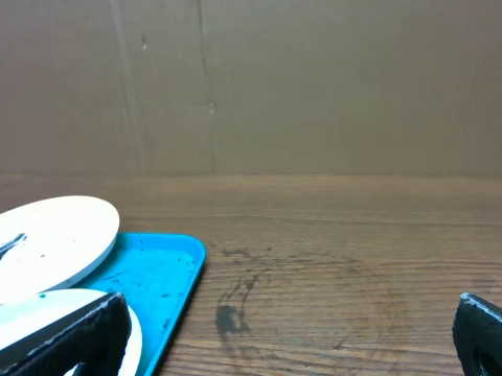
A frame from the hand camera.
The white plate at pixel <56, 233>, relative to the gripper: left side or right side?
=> left
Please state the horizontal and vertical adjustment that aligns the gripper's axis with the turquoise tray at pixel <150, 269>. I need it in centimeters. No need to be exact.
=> left 16, down 18
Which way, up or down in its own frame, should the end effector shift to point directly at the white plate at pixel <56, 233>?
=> down
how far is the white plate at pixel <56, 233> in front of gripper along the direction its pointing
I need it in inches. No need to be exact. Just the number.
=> 12
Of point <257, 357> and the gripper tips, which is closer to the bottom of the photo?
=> point <257, 357>
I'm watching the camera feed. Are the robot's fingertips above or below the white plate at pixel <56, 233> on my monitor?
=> below
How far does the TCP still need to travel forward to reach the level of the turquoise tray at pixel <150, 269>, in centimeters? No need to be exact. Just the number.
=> 24
